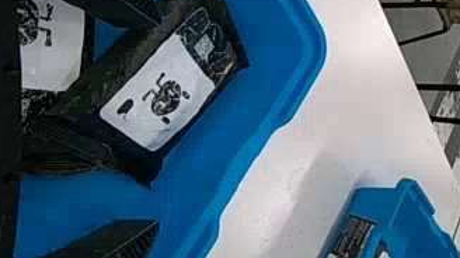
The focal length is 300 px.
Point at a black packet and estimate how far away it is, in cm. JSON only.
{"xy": [79, 142], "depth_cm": 17.1}
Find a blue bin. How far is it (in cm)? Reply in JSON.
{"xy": [69, 205], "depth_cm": 19.4}
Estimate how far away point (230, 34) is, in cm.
22.6
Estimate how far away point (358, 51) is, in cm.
39.7
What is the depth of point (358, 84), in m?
0.405
